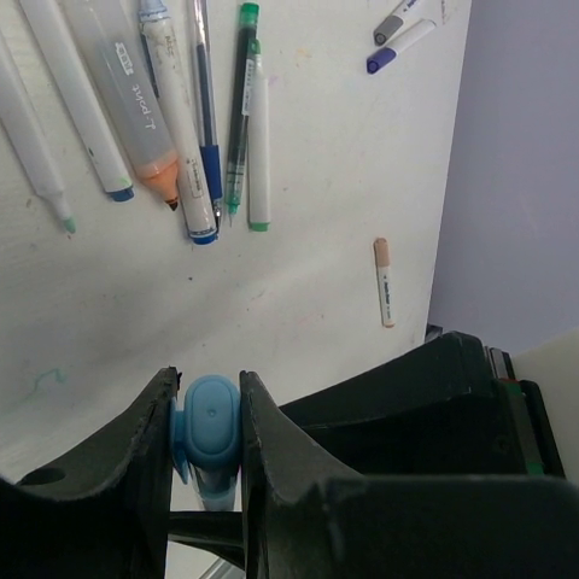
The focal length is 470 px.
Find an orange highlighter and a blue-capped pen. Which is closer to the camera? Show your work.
Orange highlighter: at (105, 36), depth ~ 18.8 cm
Blue-capped pen: at (208, 127), depth ~ 25.2 cm
Depths: 18.8 < 25.2
Closer: orange highlighter
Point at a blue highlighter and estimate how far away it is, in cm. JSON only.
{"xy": [204, 428], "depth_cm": 11.5}
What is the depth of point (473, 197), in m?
0.638
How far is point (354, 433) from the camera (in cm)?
15.6
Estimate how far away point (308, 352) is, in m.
0.419
